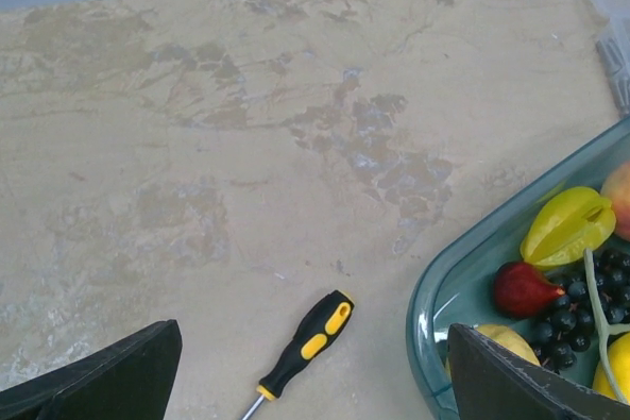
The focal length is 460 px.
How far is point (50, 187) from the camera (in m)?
0.382
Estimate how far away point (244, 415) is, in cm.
34.9
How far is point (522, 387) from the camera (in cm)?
9.2
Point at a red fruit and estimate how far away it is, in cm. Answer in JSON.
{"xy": [525, 291], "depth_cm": 37.5}
